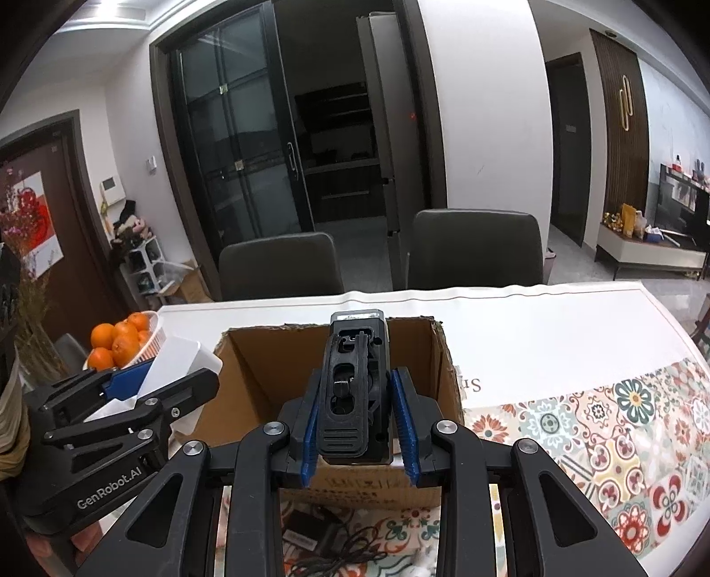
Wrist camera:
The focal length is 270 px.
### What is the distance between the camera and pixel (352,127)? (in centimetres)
269.3

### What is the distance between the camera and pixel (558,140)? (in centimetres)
210.1

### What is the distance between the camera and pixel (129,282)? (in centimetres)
147.3

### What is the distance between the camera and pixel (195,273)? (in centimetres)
159.2

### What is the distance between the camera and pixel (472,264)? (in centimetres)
68.0

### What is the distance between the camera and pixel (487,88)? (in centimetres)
84.5

